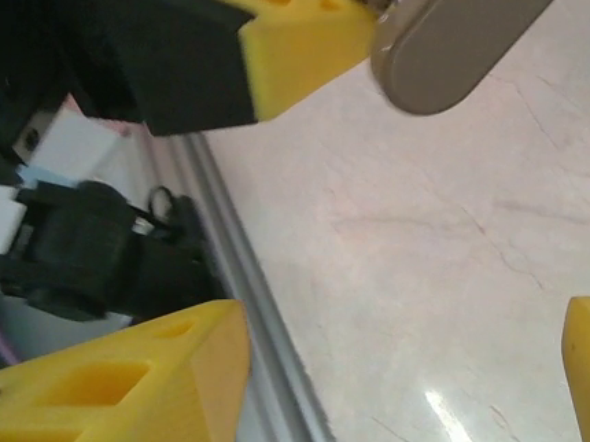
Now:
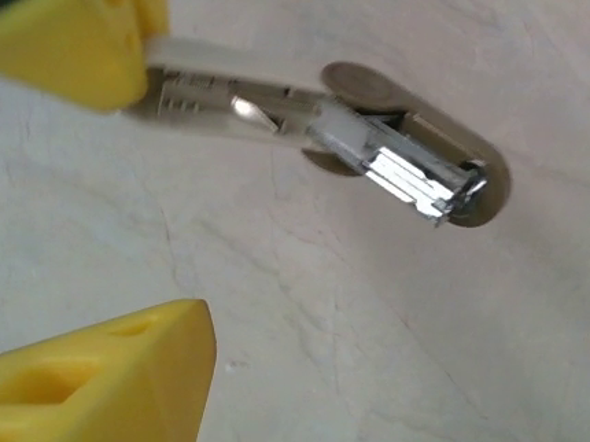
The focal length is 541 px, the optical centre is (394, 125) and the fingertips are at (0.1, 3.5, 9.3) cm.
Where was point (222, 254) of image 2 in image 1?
[537, 224]
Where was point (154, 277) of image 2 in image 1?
[489, 271]
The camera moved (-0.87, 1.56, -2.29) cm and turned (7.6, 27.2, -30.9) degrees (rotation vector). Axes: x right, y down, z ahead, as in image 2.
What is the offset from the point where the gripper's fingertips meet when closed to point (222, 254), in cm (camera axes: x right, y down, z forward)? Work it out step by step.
Same point in image 1: (537, 224)
Lens distortion: small
With the camera's turn undone = (537, 224) rotated by (-7.6, -27.2, 30.9) degrees = (192, 293)
Shift in y = 293 - 254 = 39 px
Pixels from centre = 293 - 125 = 168 px
Depth = (focal length * move down - pixels from centre * move ahead) / shift = (541 * 1.56 - 168 * (-2.29)) / 39 = (843.96 - (-384.72)) / 39 = 1228.68 / 39 = 31.5 cm
Right of the camera = (x - centre x) * depth / focal length = (222 - 394) * 31.5 / 541 = -10.0 cm
Down from the camera = (y - centre y) * depth / focal length = (254 - 125) * 31.5 / 541 = 7.5 cm
From the fingertips = (right, down, depth) - fingertips = (-10.0, 7.5, 31.5) - (0.1, 3.5, 9.3) = (-10.1, 4.0, 22.2) cm
Between the fingers? no
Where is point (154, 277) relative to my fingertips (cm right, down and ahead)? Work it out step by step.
Same point in image 1: (489, 271)
Lens distortion: small
With the camera's turn undone = (489, 271) rotated by (-7.6, -27.2, 30.9) degrees = (114, 320)
Shift in y = 320 - 277 = 43 px
Pixels from centre = 320 - 125 = 195 px
Depth = (focal length * move down - pixels from centre * move ahead) / shift = (541 * 1.56 - 195 * (-2.29)) / 43 = (843.96 - (-446.55)) / 43 = 1290.51 / 43 = 30.0 cm
Right of the camera = (x - centre x) * depth / focal length = (154 - 394) * 30.0 / 541 = -13.3 cm
Down from the camera = (y - centre y) * depth / focal length = (277 - 125) * 30.0 / 541 = 8.4 cm
From the fingertips = (right, down, depth) - fingertips = (-13.3, 8.4, 30.0) - (0.1, 3.5, 9.3) = (-13.4, 4.9, 20.7) cm
Between the fingers? no
